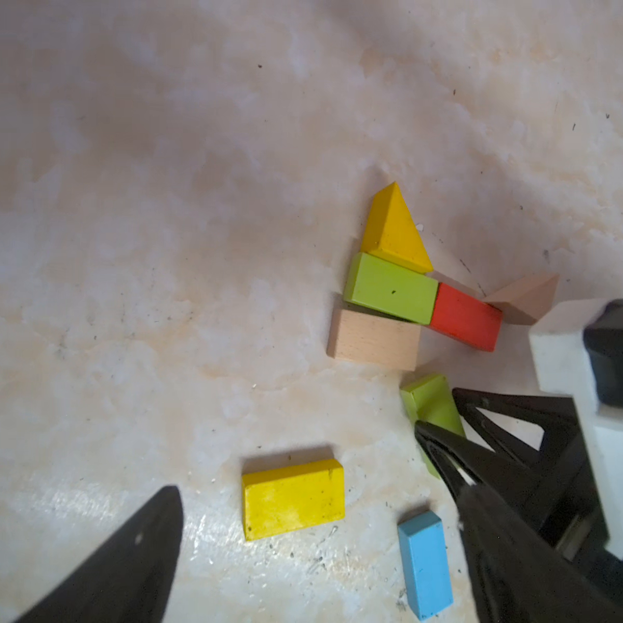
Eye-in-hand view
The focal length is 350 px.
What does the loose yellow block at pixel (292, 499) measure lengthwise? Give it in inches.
about 2.4 in
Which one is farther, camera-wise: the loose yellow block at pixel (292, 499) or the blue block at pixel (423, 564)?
the blue block
